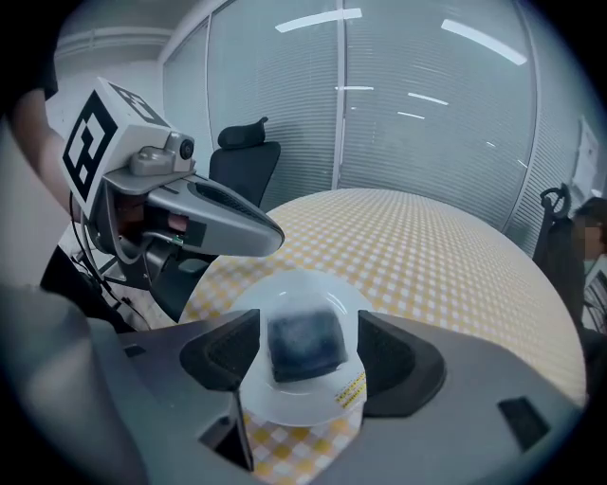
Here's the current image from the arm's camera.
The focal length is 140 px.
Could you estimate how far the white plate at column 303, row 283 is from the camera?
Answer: 164 mm
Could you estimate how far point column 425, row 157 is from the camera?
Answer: 497 mm
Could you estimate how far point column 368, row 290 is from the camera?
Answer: 162 mm
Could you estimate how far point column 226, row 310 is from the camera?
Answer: 140 mm
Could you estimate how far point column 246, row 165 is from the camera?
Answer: 665 mm
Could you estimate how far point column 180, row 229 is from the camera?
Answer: 76 mm
